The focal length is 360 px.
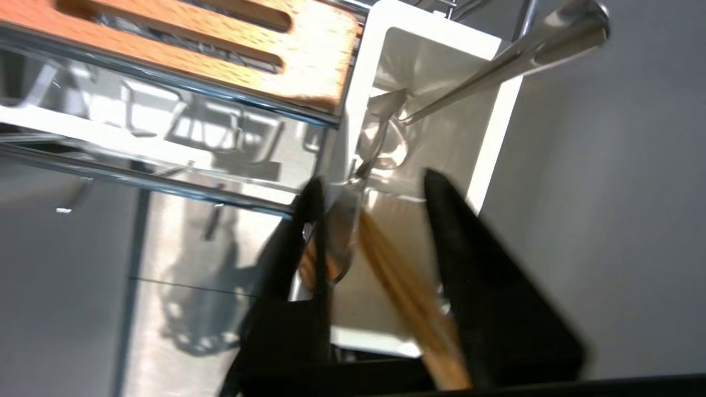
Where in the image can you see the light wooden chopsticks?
(407, 286)

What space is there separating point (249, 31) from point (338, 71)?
41 millimetres

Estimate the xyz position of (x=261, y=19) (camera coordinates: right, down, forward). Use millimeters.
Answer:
(-40, -80, 158)

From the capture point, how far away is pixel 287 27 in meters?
0.158

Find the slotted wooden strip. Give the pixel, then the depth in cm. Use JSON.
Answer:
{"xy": [265, 44], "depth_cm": 15.6}

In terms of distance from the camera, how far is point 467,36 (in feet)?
0.492

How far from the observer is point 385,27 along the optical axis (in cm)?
14.5

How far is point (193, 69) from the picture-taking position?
0.509 ft

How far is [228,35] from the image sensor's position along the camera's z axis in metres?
0.154

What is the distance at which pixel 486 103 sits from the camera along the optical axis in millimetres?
162

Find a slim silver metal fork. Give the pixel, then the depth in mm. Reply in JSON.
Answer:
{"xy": [496, 66], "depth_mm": 145}

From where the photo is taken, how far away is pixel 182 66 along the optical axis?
0.507ft

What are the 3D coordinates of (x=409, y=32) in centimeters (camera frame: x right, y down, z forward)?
(2.3, -6.9, 14.7)

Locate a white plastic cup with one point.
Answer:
[499,143]

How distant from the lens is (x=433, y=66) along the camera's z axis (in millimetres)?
172
